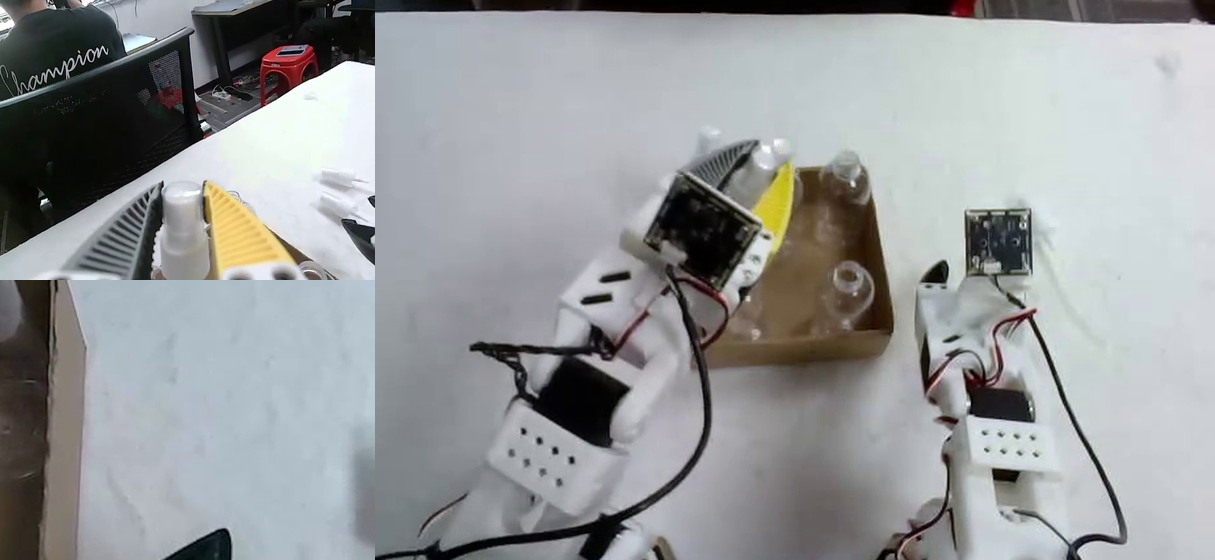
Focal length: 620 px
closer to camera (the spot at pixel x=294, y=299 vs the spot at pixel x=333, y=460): the spot at pixel x=333, y=460
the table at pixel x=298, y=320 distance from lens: 243 mm
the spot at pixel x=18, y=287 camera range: 202 mm
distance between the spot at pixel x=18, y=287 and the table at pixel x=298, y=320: 102 mm
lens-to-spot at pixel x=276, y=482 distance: 204 mm
